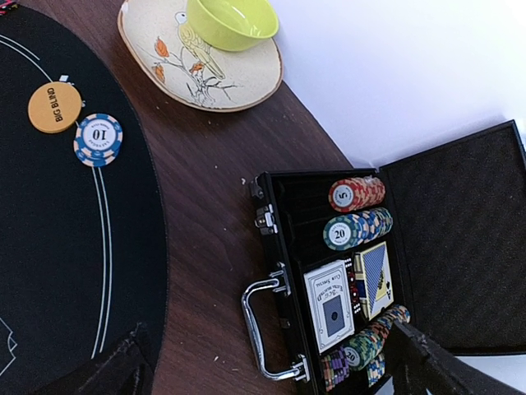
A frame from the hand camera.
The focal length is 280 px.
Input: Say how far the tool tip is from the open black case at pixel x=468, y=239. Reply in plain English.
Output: The separation between the fingertips and the open black case at pixel x=468, y=239 measures 12.9 inches.
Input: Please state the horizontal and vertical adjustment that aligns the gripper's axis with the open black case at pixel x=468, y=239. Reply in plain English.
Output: In the gripper's own frame, pointing the fingers straight at the open black case at pixel x=468, y=239 calls for a shift of 10.2 inches right and 3.2 inches down.
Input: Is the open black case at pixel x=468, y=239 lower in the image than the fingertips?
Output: No.
